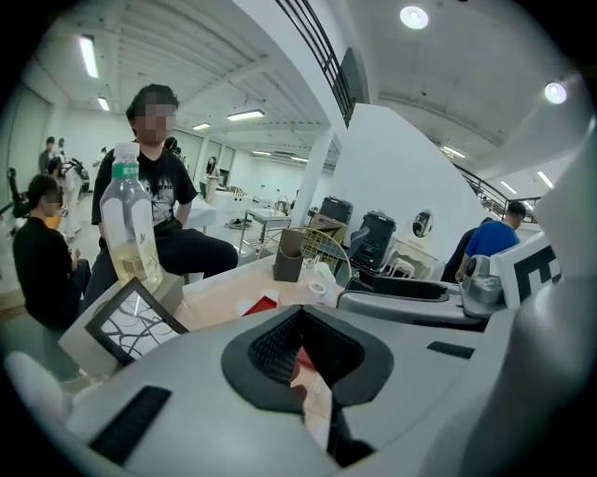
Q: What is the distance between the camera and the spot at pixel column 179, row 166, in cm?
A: About 53.5 cm
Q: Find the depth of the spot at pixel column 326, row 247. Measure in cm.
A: About 169.4 cm
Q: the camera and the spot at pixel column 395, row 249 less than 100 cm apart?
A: No
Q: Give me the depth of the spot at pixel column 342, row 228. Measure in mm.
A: About 2199 mm
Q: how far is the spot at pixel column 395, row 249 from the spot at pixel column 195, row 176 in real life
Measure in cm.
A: About 624.6 cm
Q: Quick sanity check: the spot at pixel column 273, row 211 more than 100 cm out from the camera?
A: Yes
